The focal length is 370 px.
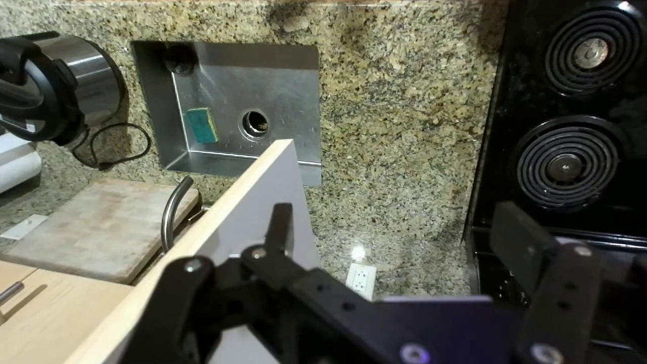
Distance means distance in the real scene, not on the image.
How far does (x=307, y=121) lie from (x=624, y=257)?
867mm

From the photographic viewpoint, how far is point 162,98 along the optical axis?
1.10 m

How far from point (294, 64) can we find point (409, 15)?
0.38 meters

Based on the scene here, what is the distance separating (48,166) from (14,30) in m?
0.44

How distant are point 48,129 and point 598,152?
1.23 meters

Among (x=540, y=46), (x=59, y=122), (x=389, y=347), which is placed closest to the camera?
(x=389, y=347)

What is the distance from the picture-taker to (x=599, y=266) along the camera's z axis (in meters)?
0.11

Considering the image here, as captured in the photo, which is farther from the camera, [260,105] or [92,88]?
[260,105]

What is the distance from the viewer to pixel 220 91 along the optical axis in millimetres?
1158

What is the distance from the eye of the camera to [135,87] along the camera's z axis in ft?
3.37

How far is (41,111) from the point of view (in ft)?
2.71

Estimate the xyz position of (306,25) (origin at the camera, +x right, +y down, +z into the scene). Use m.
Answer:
(-0.045, -0.361, 0.849)

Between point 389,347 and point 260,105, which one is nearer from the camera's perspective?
point 389,347

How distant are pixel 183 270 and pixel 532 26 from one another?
812mm

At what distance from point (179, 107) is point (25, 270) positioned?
750mm

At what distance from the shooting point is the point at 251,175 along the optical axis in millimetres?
275

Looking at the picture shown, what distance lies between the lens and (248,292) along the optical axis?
4.41 inches

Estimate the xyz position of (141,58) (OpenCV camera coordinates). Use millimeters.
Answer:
(-500, -337, 1006)

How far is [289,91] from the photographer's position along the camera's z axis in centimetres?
111.2

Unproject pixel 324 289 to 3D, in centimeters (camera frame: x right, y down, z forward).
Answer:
(0.0, 2.6, 9.1)

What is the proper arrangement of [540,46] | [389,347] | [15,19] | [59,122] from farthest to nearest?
[15,19]
[59,122]
[540,46]
[389,347]

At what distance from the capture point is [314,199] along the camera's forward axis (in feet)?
3.51

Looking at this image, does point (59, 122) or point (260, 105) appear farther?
point (260, 105)
